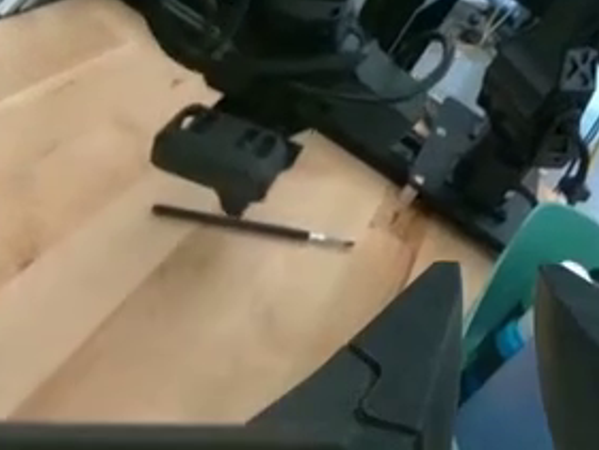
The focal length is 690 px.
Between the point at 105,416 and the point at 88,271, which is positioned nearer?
the point at 105,416

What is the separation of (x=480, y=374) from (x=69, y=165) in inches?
10.54

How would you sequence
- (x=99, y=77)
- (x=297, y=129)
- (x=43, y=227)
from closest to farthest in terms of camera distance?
(x=297, y=129)
(x=43, y=227)
(x=99, y=77)

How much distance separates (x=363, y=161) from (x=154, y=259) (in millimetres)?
233

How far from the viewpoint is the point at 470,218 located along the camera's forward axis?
0.574 meters

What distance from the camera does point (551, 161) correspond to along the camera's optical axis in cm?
53.7

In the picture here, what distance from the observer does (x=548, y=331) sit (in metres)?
0.089

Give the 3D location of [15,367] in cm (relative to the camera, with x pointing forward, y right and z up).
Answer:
(33.7, -12.0, -6.1)

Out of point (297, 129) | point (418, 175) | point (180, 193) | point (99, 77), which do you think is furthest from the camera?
point (418, 175)

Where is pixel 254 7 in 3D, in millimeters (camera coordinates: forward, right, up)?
(345, -21, 107)

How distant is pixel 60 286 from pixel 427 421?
13.41 inches

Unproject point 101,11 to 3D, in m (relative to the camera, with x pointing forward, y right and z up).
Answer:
(0.573, -0.152, 0.168)

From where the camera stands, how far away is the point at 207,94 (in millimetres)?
557

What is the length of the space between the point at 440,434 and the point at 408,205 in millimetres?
517

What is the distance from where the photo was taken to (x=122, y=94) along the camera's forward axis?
1.674 feet

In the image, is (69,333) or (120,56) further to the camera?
(120,56)

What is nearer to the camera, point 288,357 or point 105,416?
point 105,416

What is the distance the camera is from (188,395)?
0.363 m

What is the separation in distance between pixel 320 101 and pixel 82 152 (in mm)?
163

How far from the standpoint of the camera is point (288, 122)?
1.196 ft

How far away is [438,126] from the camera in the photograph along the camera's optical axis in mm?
653

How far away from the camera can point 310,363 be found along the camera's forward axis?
0.410 m
